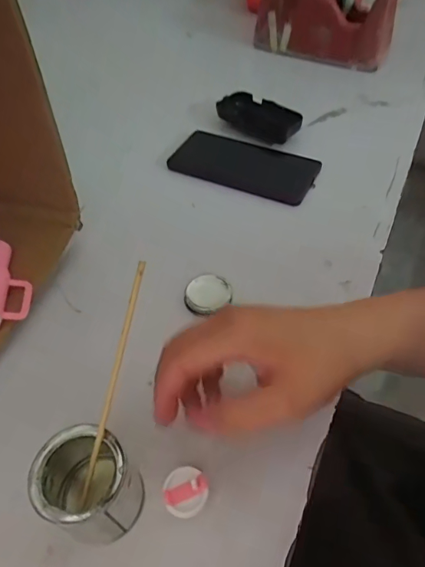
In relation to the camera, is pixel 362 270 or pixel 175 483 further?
pixel 362 270

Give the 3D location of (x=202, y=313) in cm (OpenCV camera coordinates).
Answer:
(-0.9, 2.6, 37.0)

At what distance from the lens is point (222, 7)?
0.799 m

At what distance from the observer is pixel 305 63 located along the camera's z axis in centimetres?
65.3

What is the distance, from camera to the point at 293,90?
28.13 inches

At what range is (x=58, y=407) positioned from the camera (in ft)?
1.077

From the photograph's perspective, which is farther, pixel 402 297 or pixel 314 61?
pixel 314 61

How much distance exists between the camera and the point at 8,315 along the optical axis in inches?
13.76

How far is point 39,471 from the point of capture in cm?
24.2

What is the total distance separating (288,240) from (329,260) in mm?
45

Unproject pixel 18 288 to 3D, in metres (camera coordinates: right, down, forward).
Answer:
(-0.163, 0.004, 0.368)

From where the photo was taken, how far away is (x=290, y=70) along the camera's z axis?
2.235 feet

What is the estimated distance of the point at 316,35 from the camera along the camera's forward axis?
656 mm

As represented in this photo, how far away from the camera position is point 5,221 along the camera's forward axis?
41.3 centimetres

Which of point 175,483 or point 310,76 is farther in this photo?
point 310,76

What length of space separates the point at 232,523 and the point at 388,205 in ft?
1.077

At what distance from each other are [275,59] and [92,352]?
1.849ft

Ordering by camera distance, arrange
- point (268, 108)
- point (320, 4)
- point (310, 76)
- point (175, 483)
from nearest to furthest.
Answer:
point (175, 483), point (268, 108), point (320, 4), point (310, 76)

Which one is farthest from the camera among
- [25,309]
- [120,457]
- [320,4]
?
[320,4]

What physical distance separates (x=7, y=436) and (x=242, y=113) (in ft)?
1.425

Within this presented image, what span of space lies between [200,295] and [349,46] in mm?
499

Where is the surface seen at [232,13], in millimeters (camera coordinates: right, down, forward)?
(37, -490, 791)
